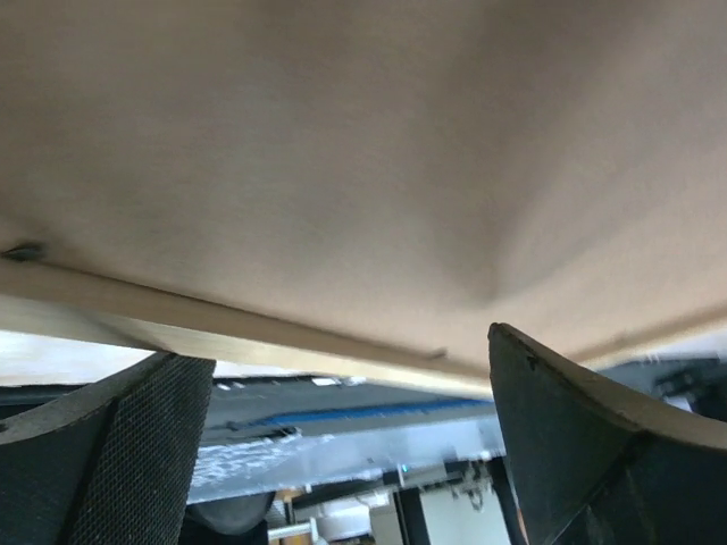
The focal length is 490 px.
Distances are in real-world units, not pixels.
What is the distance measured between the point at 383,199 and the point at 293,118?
30 millimetres

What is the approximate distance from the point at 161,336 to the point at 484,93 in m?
0.089

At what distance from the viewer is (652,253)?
0.156m

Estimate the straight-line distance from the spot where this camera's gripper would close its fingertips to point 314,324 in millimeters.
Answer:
13

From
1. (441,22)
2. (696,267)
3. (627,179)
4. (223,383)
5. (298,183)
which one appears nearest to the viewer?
(441,22)

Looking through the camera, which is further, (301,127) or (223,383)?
(223,383)

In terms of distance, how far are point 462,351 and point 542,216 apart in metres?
0.105

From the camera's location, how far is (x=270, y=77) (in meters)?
0.068

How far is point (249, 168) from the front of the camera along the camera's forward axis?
0.274ft

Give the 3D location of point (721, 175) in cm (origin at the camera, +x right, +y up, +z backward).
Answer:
(8.6, 2.3, -11.9)

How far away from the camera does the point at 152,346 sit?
12.0 centimetres

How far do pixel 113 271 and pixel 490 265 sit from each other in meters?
0.096

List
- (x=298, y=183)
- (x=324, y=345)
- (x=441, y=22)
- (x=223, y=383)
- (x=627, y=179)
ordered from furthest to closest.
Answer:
1. (x=223, y=383)
2. (x=324, y=345)
3. (x=627, y=179)
4. (x=298, y=183)
5. (x=441, y=22)

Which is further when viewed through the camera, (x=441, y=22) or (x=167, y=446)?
(x=167, y=446)

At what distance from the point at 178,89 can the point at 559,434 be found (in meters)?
0.094

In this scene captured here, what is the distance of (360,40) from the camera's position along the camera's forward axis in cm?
6.5

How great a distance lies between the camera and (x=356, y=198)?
0.097m

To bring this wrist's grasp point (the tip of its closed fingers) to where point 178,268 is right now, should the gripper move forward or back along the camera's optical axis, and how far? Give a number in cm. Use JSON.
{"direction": "back", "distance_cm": 4.2}

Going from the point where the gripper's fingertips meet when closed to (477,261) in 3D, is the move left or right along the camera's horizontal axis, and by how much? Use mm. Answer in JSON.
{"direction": "right", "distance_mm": 34}

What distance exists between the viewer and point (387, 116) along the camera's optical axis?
79 mm

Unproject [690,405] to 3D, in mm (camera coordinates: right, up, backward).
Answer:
(305, -125, -460)

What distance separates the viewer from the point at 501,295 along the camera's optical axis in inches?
6.43

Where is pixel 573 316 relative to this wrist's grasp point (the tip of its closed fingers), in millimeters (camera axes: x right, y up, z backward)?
(88, 2, -51)

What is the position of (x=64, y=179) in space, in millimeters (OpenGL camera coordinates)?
(-48, 15, -77)

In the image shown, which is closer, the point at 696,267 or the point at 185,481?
the point at 185,481

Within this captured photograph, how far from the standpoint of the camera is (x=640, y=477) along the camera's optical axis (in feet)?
0.240

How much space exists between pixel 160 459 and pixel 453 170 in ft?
0.280
